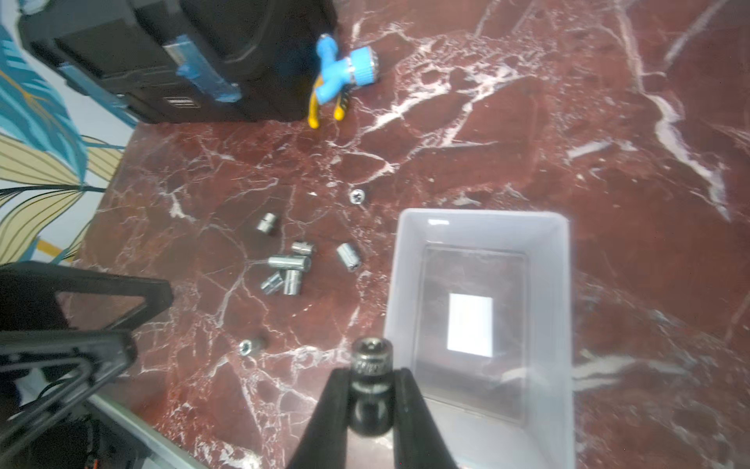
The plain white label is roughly 1.4 inches across.
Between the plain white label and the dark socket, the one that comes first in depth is the dark socket.
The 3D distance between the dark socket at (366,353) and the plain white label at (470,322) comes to 6.9 inches.
